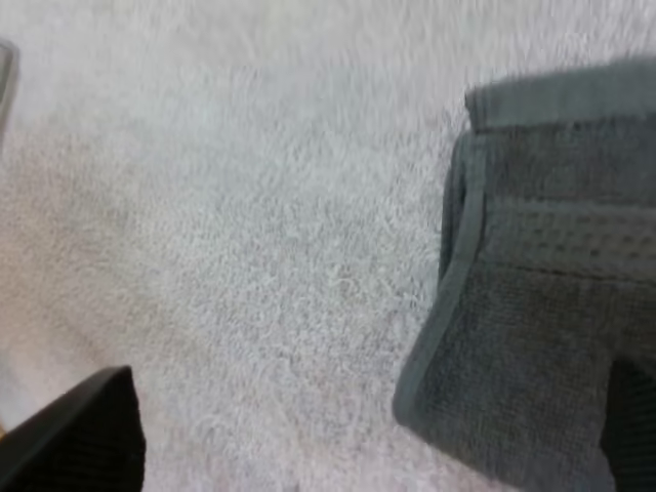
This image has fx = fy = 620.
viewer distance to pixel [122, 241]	38.3 cm
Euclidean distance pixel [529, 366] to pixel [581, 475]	4.1 cm
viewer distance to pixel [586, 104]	22.5 cm
